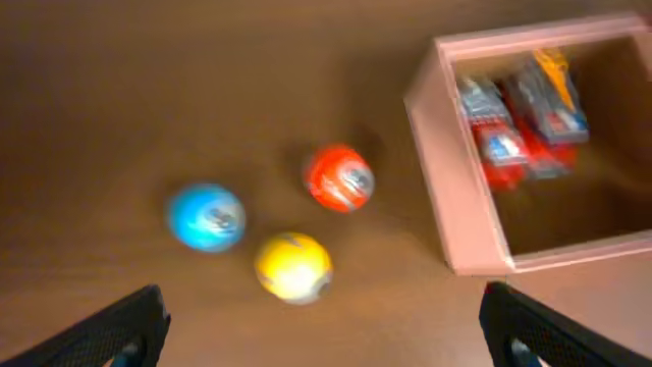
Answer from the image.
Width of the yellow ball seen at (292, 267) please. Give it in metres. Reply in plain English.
The physical width of the yellow ball seen at (292, 267) comes out to 0.064 m.
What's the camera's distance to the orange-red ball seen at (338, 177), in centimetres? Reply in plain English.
From where the picture was taken, the orange-red ball seen at (338, 177) is about 29.5 cm away.
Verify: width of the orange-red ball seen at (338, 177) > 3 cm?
Yes
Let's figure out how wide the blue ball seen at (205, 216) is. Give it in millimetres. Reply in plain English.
Side to side, the width of the blue ball seen at (205, 216) is about 66 mm.
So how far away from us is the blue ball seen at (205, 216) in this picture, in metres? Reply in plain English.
The distance between the lens and the blue ball seen at (205, 216) is 0.281 m.
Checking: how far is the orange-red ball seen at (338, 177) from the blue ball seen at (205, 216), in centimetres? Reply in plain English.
Taking depth into account, the orange-red ball seen at (338, 177) and the blue ball seen at (205, 216) are 12.0 cm apart.
